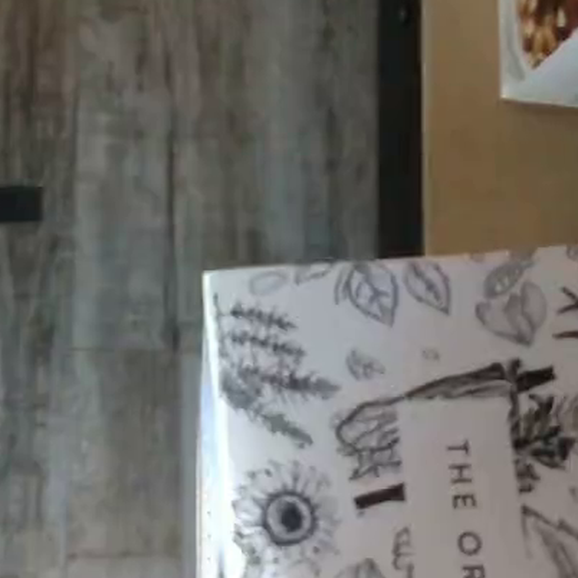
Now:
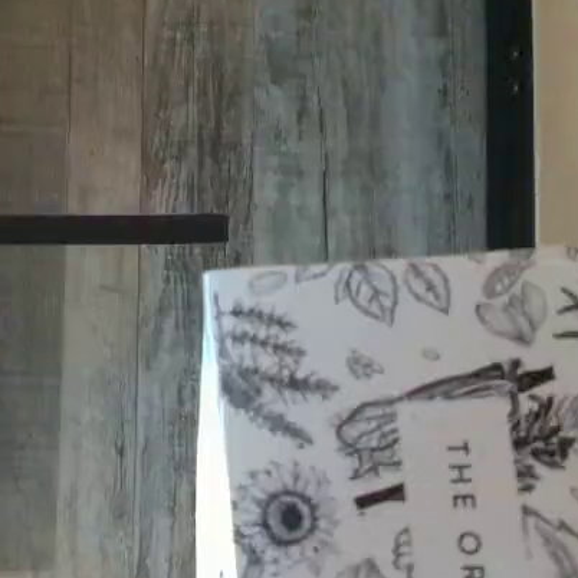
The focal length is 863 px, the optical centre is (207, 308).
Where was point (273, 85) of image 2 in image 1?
[105, 22]
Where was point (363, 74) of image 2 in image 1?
[221, 9]
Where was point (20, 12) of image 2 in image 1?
out of view
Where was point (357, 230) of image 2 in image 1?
[212, 207]
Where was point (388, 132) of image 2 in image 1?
[254, 83]
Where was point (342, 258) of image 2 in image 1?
[193, 242]
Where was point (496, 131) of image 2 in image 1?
[391, 80]
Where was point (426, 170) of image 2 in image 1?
[302, 130]
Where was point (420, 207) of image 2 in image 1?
[294, 178]
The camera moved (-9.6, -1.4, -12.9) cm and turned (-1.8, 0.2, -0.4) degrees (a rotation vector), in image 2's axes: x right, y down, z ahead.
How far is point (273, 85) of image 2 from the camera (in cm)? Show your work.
In image 1: (105, 22)
Lens distortion: small
With the camera's turn undone = (105, 22) rotated by (1.8, -0.2, 0.4) degrees = (103, -9)
Shift in x = 103 - 273 = -170 px
Pixels from centre = 103 - 207 = -104 px
Depth = (focal length * move right - pixels from centre * move ahead) / shift = (863 * (-9.6) - (-104) * (-12.9)) / (-170) = (-8284.8 - 1341.6) / (-170) = -9626.4 / (-170) = 56.6 cm
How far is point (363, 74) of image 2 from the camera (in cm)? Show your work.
In image 1: (221, 9)
Lens distortion: small
With the camera's turn undone = (221, 9) rotated by (1.8, -0.2, 0.4) degrees = (220, -22)
Shift in x = 220 - 363 = -143 px
Pixels from centre = 220 - 207 = 13 px
Depth = (focal length * move right - pixels from centre * move ahead) / shift = (863 * (-9.6) - 13 * (-12.9)) / (-143) = (-8284.8 - (-167.7)) / (-143) = -8117.1 / (-143) = 56.8 cm
